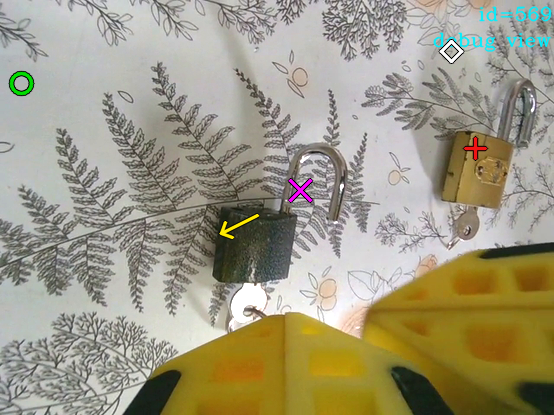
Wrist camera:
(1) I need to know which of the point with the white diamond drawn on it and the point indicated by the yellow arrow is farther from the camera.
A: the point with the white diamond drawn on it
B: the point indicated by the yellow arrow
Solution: A
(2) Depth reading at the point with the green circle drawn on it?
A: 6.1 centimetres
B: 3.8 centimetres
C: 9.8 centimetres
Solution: C
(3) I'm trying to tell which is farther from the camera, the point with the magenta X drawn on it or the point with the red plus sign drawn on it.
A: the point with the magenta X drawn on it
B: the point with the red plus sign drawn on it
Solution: B
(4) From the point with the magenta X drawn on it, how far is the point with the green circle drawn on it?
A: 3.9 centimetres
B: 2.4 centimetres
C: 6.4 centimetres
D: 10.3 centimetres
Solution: D
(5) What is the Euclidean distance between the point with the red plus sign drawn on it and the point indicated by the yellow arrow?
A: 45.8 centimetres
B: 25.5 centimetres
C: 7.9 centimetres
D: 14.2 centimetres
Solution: D
